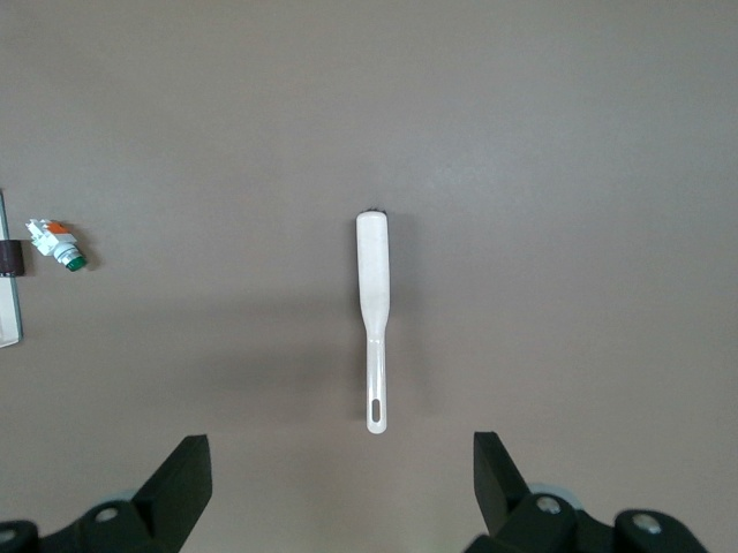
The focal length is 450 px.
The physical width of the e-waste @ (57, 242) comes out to 4.3 centimetres.
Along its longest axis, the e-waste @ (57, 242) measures 9.1 centimetres.
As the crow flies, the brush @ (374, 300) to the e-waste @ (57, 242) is 43.7 centimetres.
